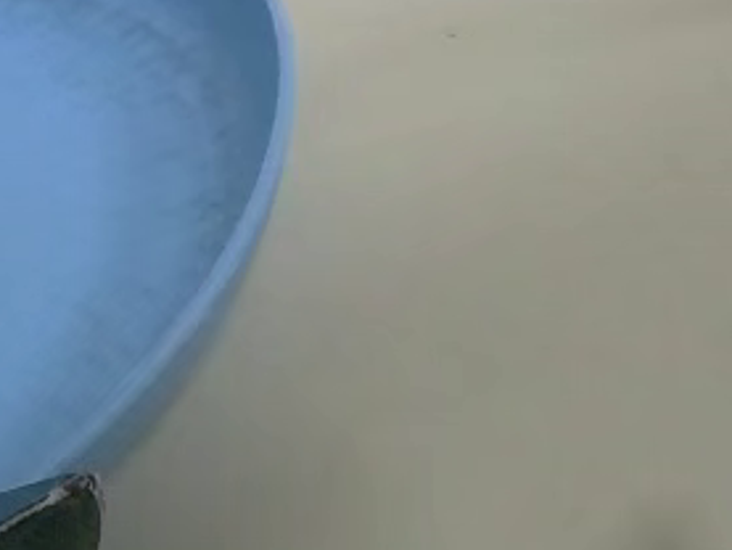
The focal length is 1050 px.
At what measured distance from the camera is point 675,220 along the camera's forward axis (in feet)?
0.588

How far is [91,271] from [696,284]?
0.329 ft

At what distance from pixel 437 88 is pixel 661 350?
0.250ft

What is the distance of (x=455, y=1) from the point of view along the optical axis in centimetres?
23.2

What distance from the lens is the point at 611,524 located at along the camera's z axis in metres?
0.138

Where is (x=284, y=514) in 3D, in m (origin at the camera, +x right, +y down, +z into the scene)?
(-0.012, 0.034, 0.144)

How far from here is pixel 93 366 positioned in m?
0.162

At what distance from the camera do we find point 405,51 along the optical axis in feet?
0.721

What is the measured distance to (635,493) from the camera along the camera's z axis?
141mm

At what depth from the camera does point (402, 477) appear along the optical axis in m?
0.148

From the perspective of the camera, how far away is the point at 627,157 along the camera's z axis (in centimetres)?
19.2

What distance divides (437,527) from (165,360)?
43 millimetres

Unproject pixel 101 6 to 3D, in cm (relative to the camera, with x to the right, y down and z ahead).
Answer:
(-5.5, -5.5, 22.6)

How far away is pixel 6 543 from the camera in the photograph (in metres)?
0.078

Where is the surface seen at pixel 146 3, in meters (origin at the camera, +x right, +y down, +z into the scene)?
(-0.044, -0.054, 0.218)

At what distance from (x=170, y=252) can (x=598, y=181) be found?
76 mm
